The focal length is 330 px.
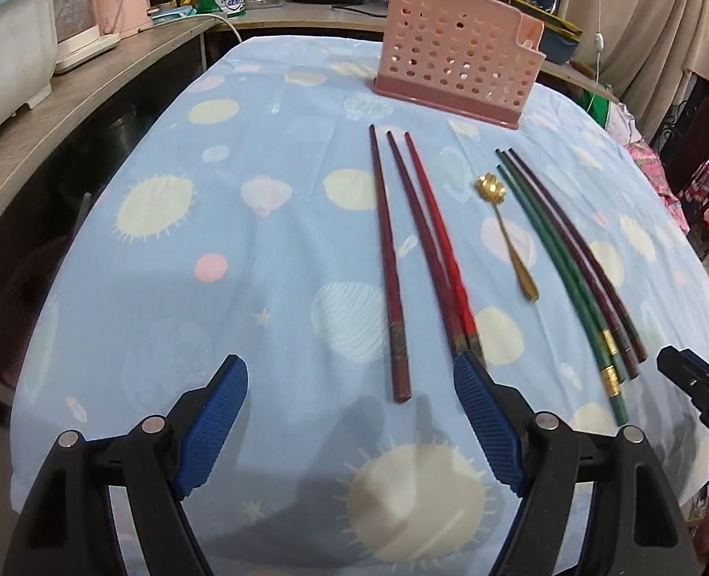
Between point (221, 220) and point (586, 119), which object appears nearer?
point (221, 220)

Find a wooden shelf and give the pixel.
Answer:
(26, 132)

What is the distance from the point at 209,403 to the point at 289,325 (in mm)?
80

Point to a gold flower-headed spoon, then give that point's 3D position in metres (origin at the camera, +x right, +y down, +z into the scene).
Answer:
(505,235), at (0.110, -0.037, 0.220)

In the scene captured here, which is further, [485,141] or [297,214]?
[485,141]

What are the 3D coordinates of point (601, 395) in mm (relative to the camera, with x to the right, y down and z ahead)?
(152, 69, 154)

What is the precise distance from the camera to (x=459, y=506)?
120 millimetres

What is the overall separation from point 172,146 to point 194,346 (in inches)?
7.58

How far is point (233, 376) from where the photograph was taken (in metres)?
0.104

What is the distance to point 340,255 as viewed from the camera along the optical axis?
7.49 inches

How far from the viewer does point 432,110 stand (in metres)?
0.316

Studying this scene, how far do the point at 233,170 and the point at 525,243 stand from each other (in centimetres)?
22.3

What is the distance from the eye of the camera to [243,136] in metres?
0.249

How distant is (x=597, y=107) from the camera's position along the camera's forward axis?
0.720 meters

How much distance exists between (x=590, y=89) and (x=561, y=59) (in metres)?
0.129

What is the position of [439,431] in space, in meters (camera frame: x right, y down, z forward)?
(0.039, 0.067, 0.140)

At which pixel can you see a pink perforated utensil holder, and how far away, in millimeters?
(455, 58), 275 millimeters

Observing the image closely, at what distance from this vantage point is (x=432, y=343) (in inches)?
6.54

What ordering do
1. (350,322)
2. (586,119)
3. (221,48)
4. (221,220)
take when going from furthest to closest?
(221,48)
(586,119)
(221,220)
(350,322)

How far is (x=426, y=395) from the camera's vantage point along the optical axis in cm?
15.0
